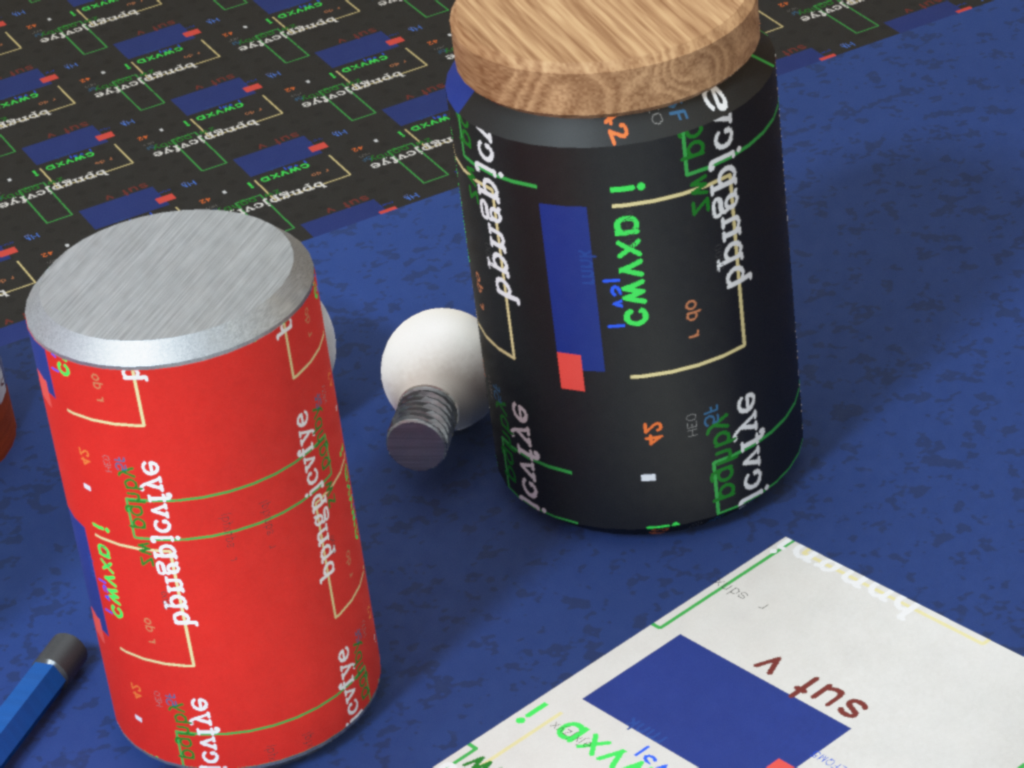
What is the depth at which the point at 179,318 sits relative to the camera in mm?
695

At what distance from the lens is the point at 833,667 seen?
762 mm

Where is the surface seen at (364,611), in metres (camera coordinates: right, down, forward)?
(-0.035, 0.054, 0.756)

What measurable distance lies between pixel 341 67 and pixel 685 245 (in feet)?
7.615

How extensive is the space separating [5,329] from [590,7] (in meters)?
1.991

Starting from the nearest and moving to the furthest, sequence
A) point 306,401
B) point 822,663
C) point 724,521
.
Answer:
point 306,401 → point 822,663 → point 724,521

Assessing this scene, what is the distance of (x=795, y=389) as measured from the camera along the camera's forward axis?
82.2cm

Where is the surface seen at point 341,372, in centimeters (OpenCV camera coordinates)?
(-4.9, -0.3, 90.2)

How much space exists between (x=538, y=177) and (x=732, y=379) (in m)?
0.077

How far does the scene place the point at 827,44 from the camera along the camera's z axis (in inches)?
117.67

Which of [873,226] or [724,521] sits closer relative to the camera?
[724,521]

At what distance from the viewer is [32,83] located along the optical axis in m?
3.110

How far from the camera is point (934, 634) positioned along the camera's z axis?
768 millimetres

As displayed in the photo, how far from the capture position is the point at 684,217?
0.764m

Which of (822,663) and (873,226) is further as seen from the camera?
(873,226)

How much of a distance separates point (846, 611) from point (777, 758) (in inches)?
2.30

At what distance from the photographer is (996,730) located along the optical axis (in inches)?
28.94
